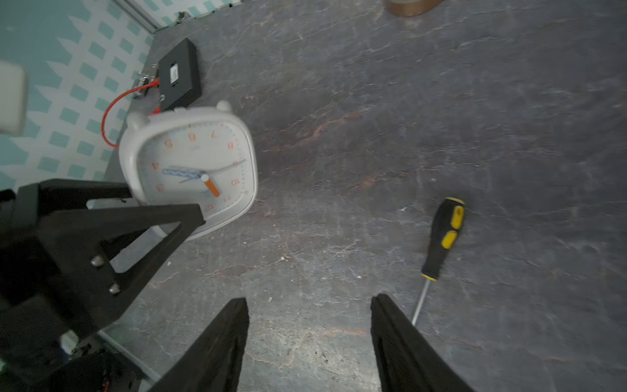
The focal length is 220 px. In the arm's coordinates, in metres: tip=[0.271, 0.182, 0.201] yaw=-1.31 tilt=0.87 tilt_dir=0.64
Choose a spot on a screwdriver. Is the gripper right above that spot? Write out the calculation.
Screwdriver: pixel (449, 215)
Spot straight below the gripper: (375, 287)
Gap right in the image: about 0.085 m
Gap up in the image: about 0.069 m
Image right, in the arm's axes = (cos(yaw), sin(yaw)) = (cos(-1.31), sin(-1.31)) = (0.258, -0.966)
Image up, in the arm's axes = (-sin(yaw), cos(yaw)) = (0.966, 0.258)
Move = gap right * image right + gap up * image up = 0.085 * (0.258, -0.966) + 0.069 * (0.966, 0.258) = (0.089, -0.064) m
Goal = tip + move = (0.271, 0.182) + (0.089, -0.064) = (0.360, 0.118) m
Length of the move = sqrt(0.089^2 + (-0.064)^2) = 0.110 m
Lined up (within 0.02 m)? 0.110 >= 0.02, so no
